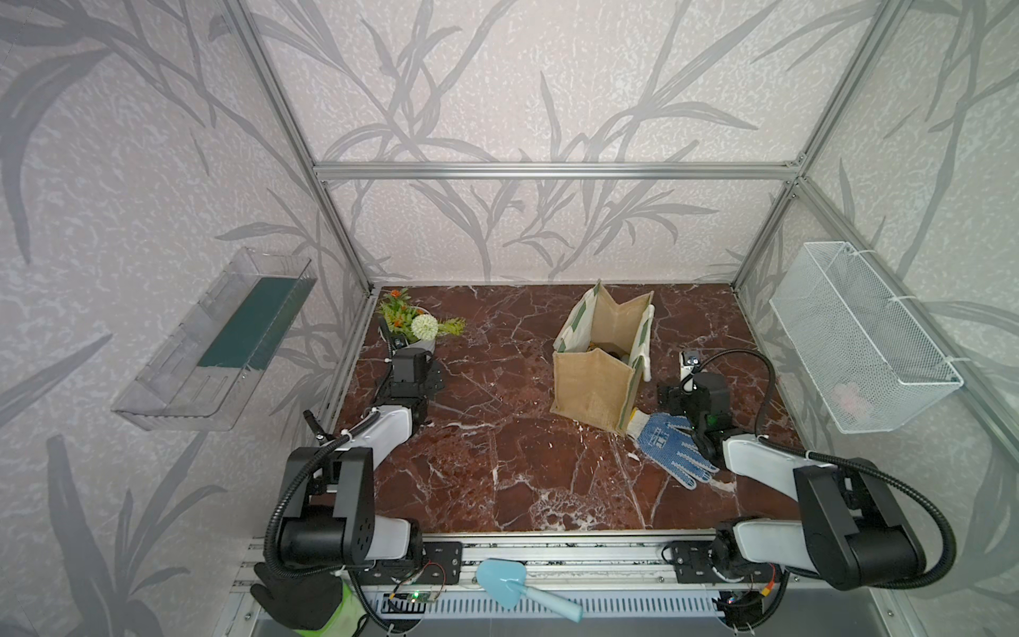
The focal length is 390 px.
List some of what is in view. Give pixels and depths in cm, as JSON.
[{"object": "silver black bottle", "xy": [321, 436], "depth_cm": 74.5}, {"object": "white wire mesh basket", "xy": [852, 362], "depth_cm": 80.7}]
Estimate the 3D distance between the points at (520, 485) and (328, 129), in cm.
91.4
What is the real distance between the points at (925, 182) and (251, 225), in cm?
125.6
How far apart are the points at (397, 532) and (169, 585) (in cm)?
35.5
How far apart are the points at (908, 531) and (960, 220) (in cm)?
51.6
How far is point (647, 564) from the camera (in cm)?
76.4
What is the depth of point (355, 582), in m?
0.706
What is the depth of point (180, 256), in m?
0.628
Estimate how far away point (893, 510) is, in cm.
44.0
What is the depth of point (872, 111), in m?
0.784
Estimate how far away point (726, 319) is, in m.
1.146
